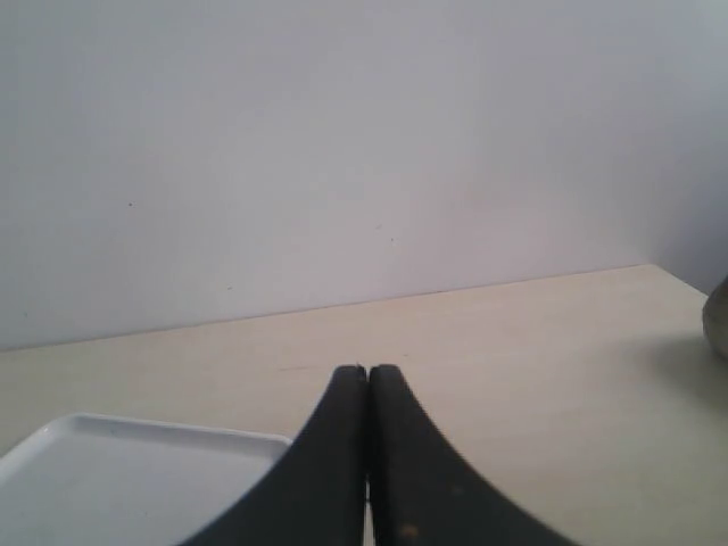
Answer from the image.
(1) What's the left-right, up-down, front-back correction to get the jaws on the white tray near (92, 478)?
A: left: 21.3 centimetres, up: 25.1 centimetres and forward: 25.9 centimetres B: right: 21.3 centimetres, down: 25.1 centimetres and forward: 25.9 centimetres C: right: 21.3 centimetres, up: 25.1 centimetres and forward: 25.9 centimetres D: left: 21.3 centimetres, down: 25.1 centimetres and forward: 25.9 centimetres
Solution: D: left: 21.3 centimetres, down: 25.1 centimetres and forward: 25.9 centimetres
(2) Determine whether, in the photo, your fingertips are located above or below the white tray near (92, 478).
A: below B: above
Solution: B: above
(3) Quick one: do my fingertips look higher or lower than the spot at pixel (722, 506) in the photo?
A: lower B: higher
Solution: B: higher
